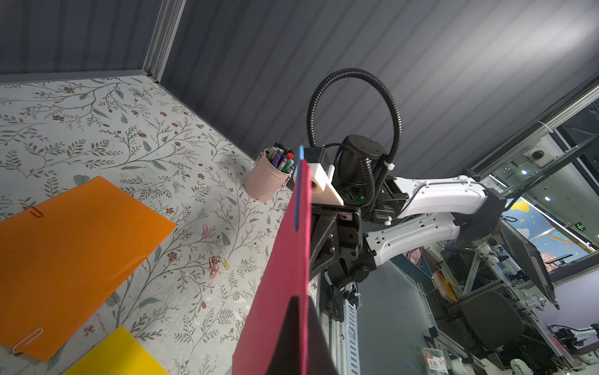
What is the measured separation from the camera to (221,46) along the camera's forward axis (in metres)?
0.641

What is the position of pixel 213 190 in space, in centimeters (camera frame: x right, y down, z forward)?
(-21.0, 0.8, 51.5)

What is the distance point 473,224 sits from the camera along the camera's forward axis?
450 mm

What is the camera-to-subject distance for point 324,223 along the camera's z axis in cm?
28.5

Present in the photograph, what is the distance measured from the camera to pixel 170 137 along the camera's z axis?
21.06 inches

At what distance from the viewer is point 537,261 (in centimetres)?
56.6

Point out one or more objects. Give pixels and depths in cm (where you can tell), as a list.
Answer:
- orange document (64, 253): 27.6 cm
- white paperclip (27, 339)

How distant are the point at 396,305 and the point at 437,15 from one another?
0.803 metres

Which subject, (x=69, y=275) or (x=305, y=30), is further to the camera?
(x=305, y=30)

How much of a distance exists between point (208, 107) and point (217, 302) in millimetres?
606

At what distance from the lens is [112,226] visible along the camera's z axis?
1.085 ft

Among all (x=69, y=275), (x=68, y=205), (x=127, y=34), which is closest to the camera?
(x=69, y=275)

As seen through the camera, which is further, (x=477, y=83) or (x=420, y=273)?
(x=420, y=273)

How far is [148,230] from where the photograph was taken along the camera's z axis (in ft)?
1.182

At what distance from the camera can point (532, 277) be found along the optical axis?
0.618m

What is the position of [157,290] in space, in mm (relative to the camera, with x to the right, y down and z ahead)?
(-213, 145, 316)

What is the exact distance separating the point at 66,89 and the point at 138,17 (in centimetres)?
26.5

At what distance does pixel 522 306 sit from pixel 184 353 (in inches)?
128.03
